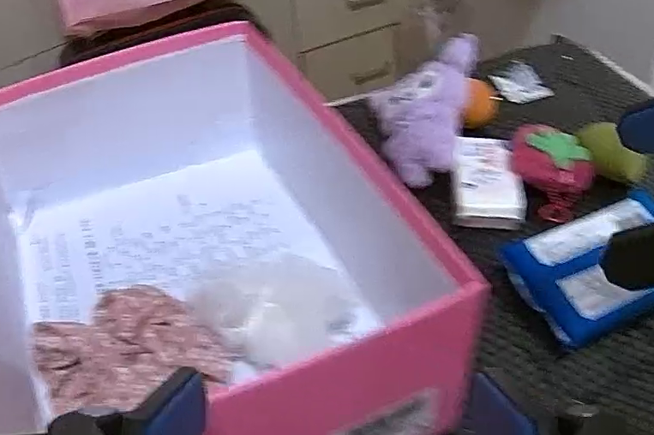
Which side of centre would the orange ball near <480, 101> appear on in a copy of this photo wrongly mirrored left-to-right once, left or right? Left.
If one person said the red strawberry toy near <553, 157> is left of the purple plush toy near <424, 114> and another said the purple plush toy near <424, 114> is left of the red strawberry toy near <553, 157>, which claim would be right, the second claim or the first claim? The second claim.
